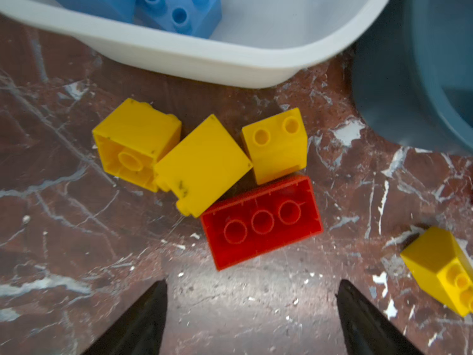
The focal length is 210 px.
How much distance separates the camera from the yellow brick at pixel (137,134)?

0.105 metres

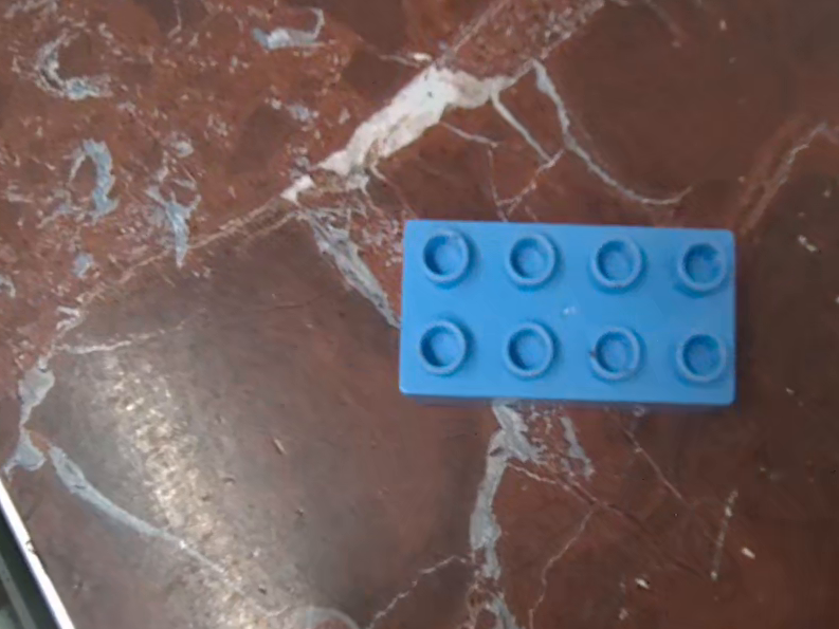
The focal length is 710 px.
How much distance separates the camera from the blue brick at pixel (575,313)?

0.137 metres

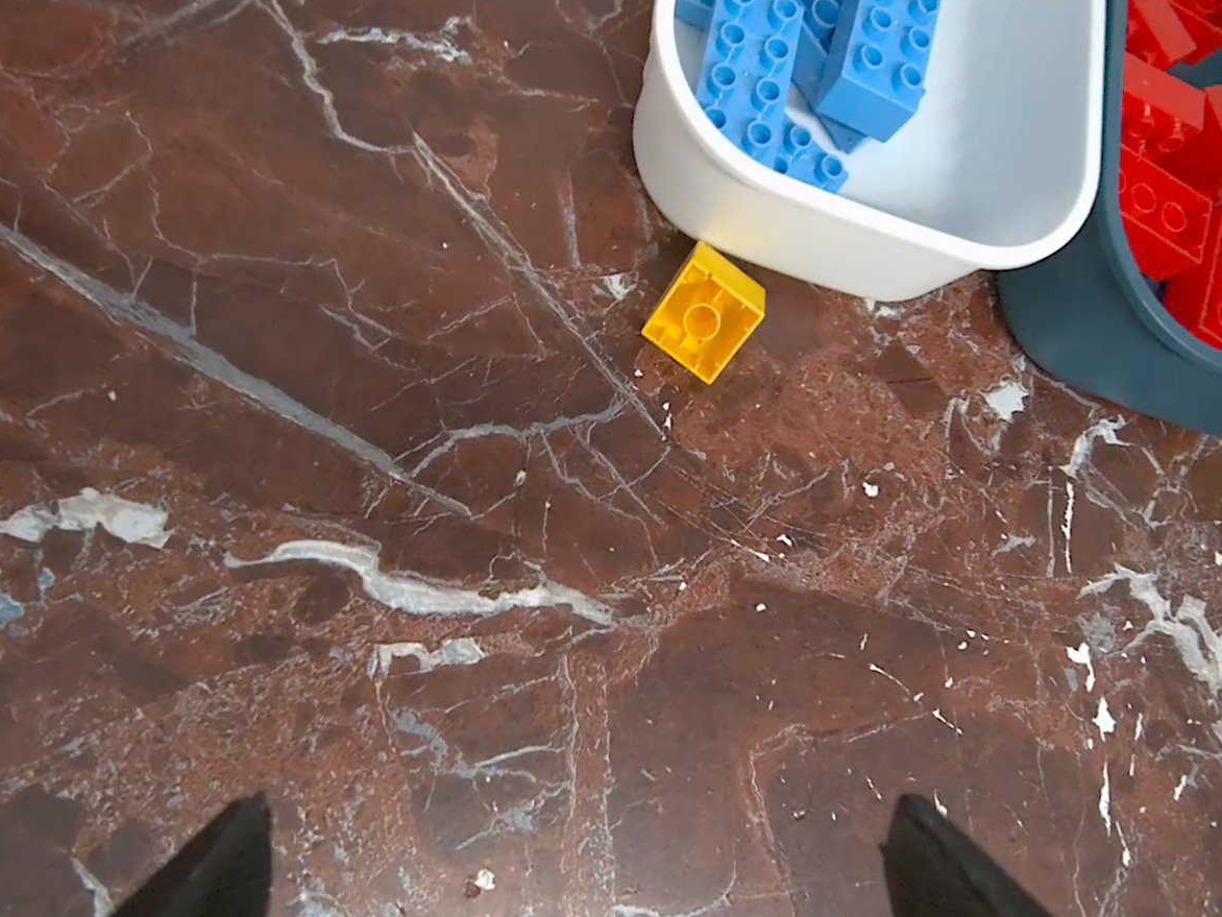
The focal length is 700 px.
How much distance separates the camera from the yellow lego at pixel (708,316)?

0.254 metres

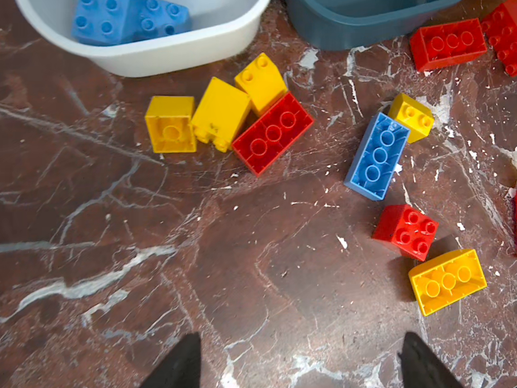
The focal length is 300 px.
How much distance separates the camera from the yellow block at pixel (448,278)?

0.264 metres

